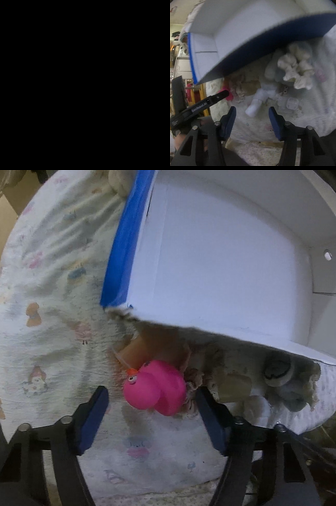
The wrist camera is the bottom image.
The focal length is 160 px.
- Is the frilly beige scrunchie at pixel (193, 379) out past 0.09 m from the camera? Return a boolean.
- true
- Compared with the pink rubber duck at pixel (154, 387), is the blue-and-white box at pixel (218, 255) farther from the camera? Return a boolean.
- true
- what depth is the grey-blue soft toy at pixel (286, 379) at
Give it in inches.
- About 6.0 in from the camera.
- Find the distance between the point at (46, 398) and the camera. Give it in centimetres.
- I'd say 11.4 cm.
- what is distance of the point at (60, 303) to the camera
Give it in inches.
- I'd estimate 4.9 in.
